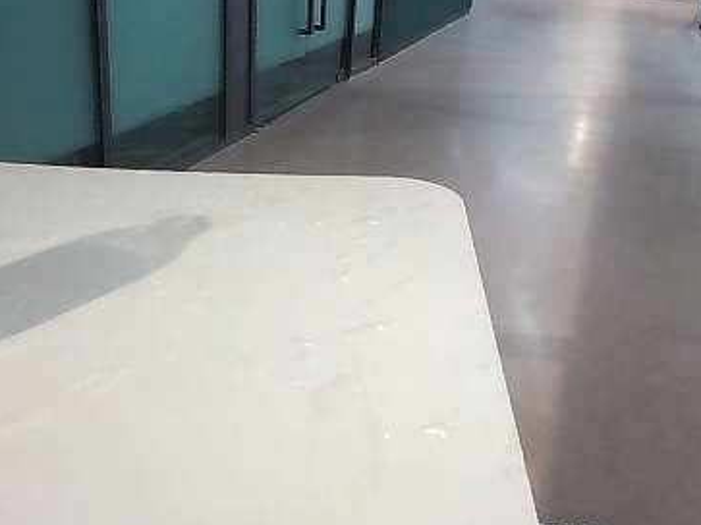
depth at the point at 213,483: 0.31 m
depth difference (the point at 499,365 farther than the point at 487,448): 0.06 m
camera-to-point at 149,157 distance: 3.13 m
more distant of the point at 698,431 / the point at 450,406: the point at 698,431
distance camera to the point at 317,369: 0.39 m
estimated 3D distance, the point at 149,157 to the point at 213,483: 2.93 m
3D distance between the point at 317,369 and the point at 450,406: 0.06 m
